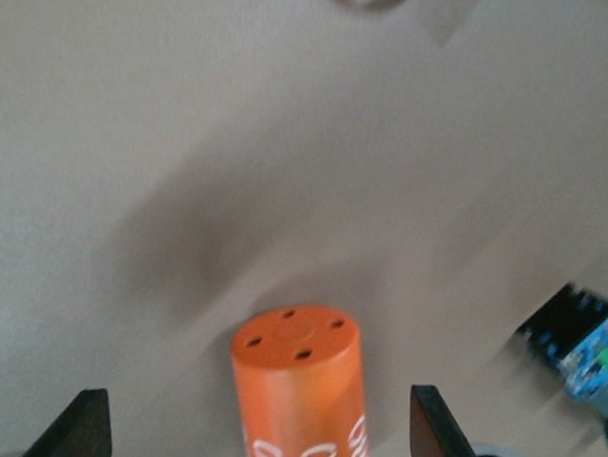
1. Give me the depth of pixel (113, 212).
Around 17.5 centimetres
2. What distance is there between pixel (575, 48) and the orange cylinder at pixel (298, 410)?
Around 17.2 centimetres
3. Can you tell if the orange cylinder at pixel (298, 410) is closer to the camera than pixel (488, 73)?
Yes
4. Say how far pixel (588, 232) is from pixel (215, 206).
Around 16.1 centimetres
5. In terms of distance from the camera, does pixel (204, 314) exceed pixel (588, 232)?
No
